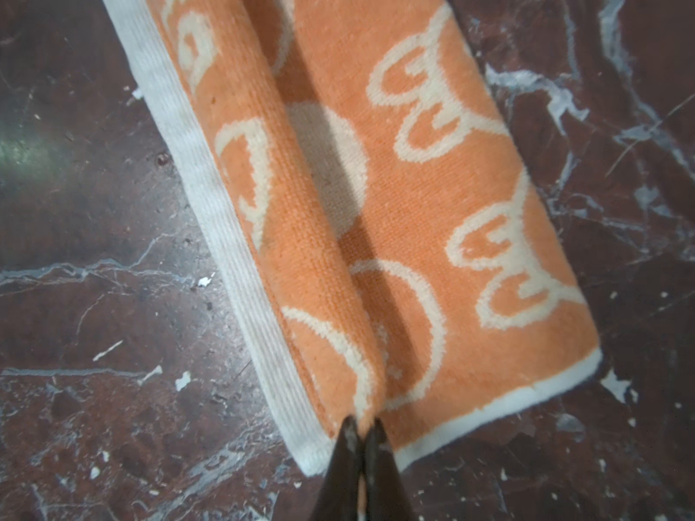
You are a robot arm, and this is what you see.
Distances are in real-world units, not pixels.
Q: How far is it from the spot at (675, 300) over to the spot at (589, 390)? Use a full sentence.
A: The direct distance between the spot at (675, 300) and the spot at (589, 390) works out to 4.6 cm.
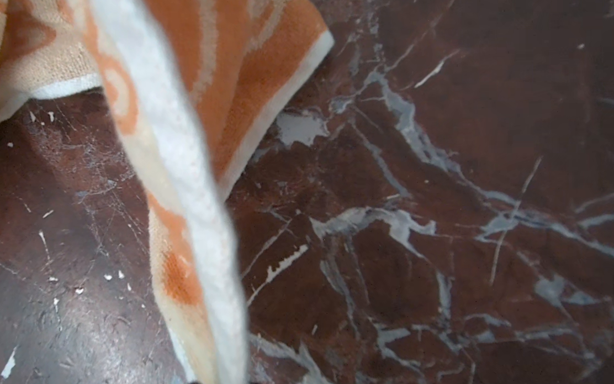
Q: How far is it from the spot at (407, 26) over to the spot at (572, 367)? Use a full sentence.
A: The direct distance between the spot at (407, 26) and the spot at (572, 367) works out to 12.1 cm.
